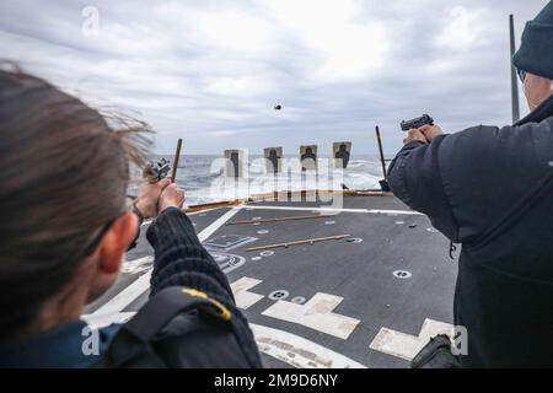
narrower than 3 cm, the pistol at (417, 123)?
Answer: No.
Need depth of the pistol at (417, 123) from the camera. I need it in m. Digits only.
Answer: 1.779
